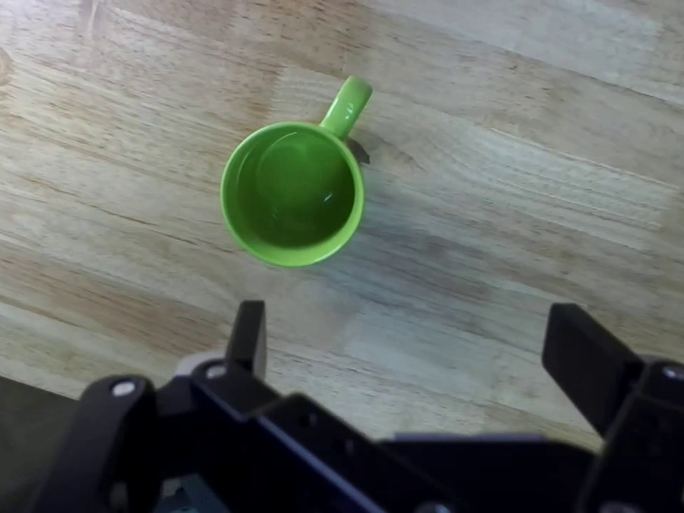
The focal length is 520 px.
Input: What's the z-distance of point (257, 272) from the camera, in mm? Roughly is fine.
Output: approx. 419 mm
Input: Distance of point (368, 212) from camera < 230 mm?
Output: no
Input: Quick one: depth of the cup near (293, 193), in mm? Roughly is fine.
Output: approx. 399 mm
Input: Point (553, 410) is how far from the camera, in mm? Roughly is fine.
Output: approx. 444 mm
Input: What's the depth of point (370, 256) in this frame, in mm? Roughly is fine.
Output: approx. 413 mm
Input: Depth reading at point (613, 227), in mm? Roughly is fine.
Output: approx. 403 mm
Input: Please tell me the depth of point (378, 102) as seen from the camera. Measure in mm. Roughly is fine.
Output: approx. 383 mm
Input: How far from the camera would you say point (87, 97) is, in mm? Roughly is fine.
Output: approx. 386 mm
